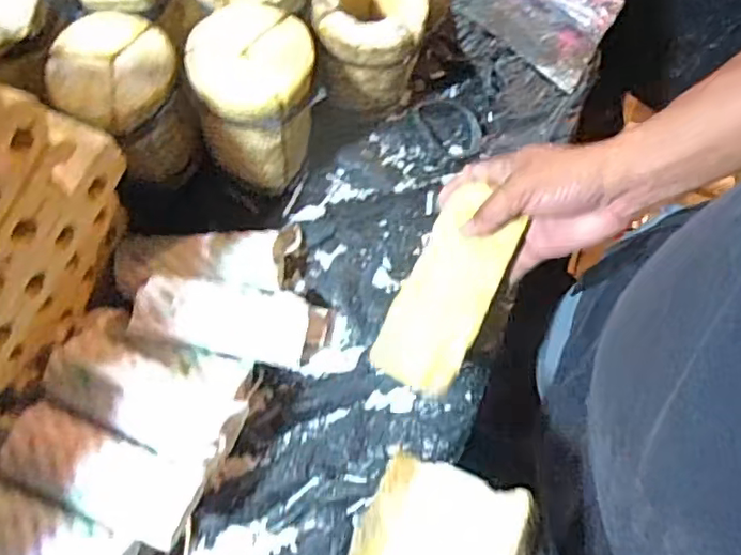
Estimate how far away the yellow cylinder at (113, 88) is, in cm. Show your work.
Edge pixels: (135, 15), (135, 181)
True span ≈ 13.8 cm
Apparent span = 181 - 15 = 166 px
Focal length ≈ 660 px
Depth = focal length × true span / apparent span = 660 × 13.8 / 166 = 54.9 cm
